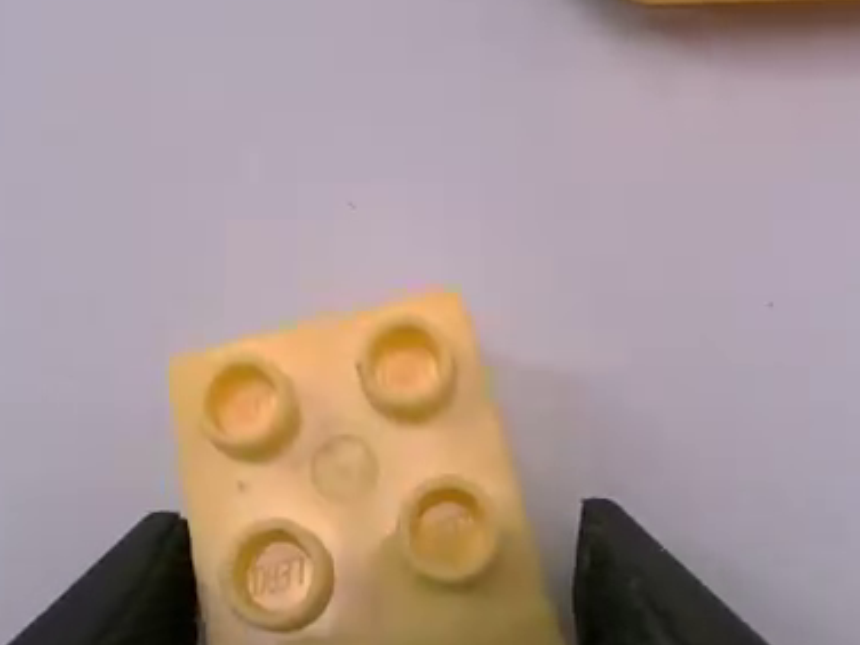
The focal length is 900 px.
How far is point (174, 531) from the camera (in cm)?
8.8
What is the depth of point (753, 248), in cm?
11.5
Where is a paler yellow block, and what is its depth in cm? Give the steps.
Location: (383, 630)
Opposite edges: (199, 591), (526, 525)
Apparent size = √((526 − 199)² + (591 − 525)²) = 334 px
True size ≈ 3.1 cm
Distance = focal length × true size ÷ apparent size = 900 × 3.1 ÷ 334 = 8.4 cm
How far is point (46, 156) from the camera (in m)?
0.128
